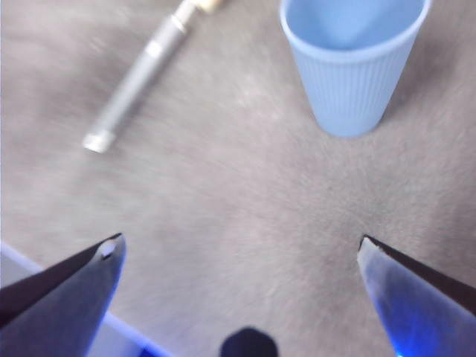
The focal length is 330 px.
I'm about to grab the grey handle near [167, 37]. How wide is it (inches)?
approximately 1 inch
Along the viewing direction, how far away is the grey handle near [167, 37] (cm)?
approximately 37 centimeters
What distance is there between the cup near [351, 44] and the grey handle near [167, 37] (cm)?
approximately 20 centimeters
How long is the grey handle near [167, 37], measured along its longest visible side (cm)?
approximately 17 centimeters
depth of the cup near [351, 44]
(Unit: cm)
approximately 27 centimeters
